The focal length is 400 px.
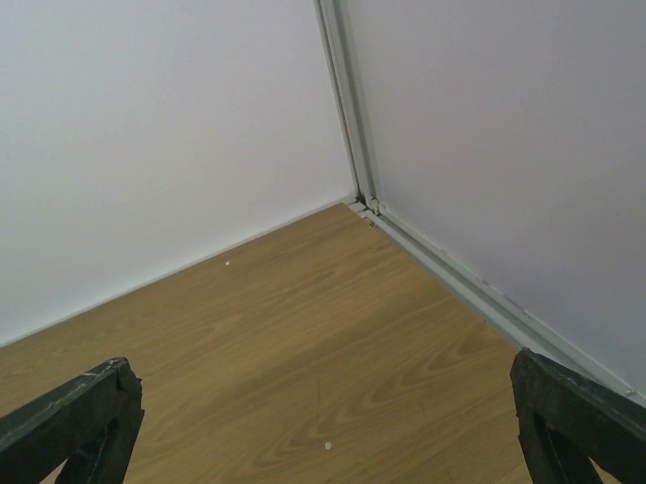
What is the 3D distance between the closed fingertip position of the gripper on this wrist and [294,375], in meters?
0.251

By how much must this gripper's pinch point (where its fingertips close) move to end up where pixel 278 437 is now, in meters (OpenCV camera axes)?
(-0.035, 0.110, 0.194)

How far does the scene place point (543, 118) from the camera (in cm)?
27.1

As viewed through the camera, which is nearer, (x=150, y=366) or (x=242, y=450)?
(x=242, y=450)

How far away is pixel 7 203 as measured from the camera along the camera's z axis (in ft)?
1.403

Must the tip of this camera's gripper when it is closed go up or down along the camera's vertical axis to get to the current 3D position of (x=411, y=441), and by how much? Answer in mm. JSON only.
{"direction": "down", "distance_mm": 100}

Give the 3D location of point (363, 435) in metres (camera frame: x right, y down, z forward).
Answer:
(0.028, 0.135, 0.276)

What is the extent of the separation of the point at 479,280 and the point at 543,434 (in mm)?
366

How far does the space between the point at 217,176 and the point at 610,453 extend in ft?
1.635

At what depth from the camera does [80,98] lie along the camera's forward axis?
0.411m

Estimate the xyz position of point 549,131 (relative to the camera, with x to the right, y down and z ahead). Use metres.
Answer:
(0.156, -0.078, 0.271)

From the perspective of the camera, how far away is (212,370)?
1.177 feet

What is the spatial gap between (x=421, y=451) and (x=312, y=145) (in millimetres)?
403

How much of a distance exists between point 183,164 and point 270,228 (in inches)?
5.81

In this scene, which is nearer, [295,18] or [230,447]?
[230,447]

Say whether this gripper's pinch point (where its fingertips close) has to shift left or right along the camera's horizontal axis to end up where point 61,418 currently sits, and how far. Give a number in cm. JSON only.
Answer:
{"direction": "left", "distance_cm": 4.6}

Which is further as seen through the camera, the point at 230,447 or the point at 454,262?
the point at 454,262

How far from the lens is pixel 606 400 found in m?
0.068

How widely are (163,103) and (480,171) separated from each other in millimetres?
351

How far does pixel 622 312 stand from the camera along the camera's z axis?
276 mm

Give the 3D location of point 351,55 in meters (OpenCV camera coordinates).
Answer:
(0.033, -0.231, 0.483)

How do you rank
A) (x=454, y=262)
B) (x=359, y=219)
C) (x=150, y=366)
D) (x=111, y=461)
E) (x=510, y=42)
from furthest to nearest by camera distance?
(x=359, y=219) → (x=454, y=262) → (x=150, y=366) → (x=510, y=42) → (x=111, y=461)

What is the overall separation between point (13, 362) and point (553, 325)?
55.9cm

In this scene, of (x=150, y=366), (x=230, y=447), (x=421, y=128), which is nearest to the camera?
(x=230, y=447)

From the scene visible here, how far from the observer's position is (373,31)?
42.0 cm

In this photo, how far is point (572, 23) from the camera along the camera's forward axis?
0.735 feet

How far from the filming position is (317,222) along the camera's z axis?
1.746ft
